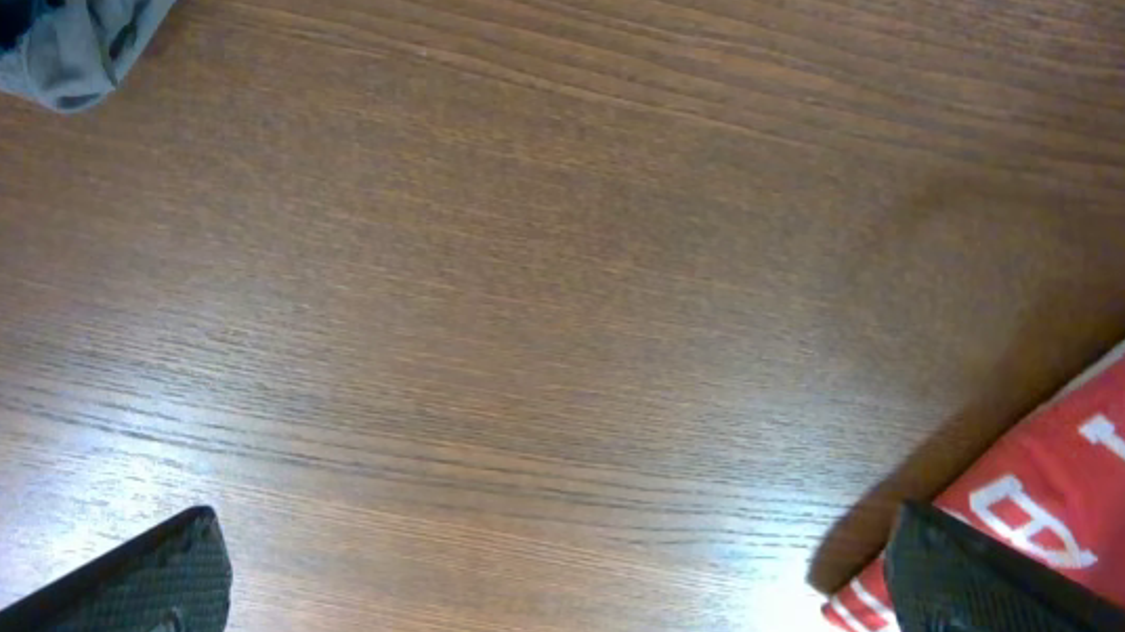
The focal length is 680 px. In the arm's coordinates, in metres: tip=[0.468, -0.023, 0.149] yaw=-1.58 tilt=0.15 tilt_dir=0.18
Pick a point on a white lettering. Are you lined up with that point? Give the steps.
White lettering: pixel (1002, 490)
Spot straight below the gripper: (573, 261)
Offset right in the picture ≈ 0.159 m
Offset up in the picture ≈ -0.081 m
Picture right, in the arm's axes = (cos(yaw), sin(yaw)) = (cos(-1.58), sin(-1.58)) = (-0.009, -1.000)
Picture up, in the arm's axes = (-sin(yaw), cos(yaw)) = (1.000, -0.009)
Move = offset right × picture right + offset up × picture up = 0.159 × (-0.009, -1.000) + (-0.081) × (1.000, -0.009) = (-0.082, -0.158) m
New position = tip + move = (0.468, -0.023) + (-0.082, -0.158) = (0.386, -0.181) m
Distance to move = √((-0.082)² + (-0.158)²) = 0.178 m
Lined up (within 0.02 m)? 0.178 ≥ 0.02, so no
